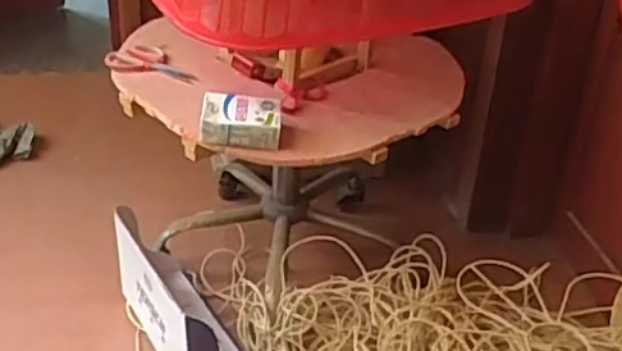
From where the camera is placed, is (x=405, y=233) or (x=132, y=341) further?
(x=405, y=233)

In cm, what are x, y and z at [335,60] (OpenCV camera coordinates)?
(3.8, -17.6, 114.1)

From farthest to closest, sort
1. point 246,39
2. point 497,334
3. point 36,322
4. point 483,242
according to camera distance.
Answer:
point 483,242 > point 36,322 > point 497,334 > point 246,39

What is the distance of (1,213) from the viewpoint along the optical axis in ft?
4.734

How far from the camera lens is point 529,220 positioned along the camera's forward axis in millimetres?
1481

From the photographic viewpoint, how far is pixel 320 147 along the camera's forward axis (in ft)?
3.173

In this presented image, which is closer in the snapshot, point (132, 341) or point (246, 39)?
point (246, 39)

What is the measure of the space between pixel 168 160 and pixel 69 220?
0.235 metres

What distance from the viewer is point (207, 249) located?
4.378 ft

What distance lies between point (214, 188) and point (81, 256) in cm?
33.4

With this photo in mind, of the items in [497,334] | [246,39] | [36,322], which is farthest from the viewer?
[36,322]

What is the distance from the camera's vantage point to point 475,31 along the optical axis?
3.515 feet

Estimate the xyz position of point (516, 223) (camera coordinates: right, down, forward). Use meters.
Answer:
(0.400, 0.093, 1.471)

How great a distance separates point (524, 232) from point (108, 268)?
0.811m

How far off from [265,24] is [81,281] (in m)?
0.659

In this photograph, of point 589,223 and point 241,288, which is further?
point 589,223

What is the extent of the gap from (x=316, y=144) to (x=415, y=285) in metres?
0.358

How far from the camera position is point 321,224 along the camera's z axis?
4.285 ft

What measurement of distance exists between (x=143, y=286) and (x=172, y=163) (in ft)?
1.549

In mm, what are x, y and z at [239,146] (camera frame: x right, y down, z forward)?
(-93, -38, 976)

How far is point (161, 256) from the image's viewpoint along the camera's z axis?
1311 millimetres

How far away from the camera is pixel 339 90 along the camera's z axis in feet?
3.607

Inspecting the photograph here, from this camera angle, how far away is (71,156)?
1.638m
